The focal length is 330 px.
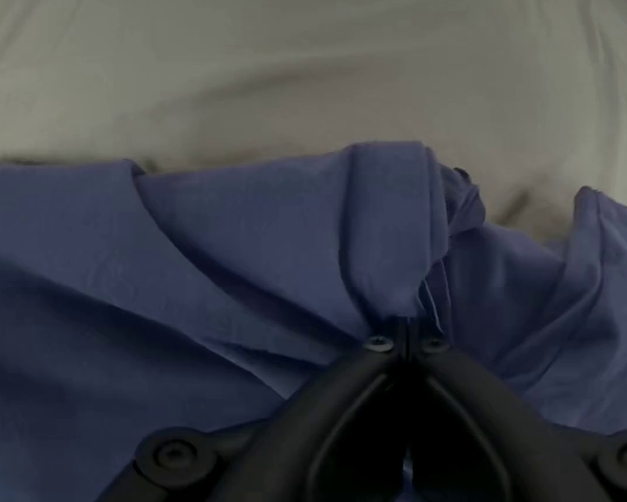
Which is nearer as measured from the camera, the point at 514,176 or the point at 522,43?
the point at 514,176

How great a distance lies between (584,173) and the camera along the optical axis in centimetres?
17.8

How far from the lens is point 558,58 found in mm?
211

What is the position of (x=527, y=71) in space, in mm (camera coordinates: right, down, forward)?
(163, -137, 192)

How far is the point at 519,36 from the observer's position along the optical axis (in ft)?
0.668

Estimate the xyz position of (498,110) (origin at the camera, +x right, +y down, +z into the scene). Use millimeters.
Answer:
(115, -88, 173)

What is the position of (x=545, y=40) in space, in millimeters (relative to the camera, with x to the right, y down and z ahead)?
(214, -198, 213)

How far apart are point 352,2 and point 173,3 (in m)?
0.115

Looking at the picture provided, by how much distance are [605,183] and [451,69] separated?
0.155 m

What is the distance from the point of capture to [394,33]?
172mm

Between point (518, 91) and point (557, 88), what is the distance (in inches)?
2.34

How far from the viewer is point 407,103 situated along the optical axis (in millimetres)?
161

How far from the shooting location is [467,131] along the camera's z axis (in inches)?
6.46

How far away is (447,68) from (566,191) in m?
0.117

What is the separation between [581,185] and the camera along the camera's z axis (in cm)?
17.5

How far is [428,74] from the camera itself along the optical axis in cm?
16.9

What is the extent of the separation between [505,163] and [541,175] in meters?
0.033

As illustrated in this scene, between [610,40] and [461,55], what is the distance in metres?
0.371

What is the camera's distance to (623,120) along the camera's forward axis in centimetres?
21.5
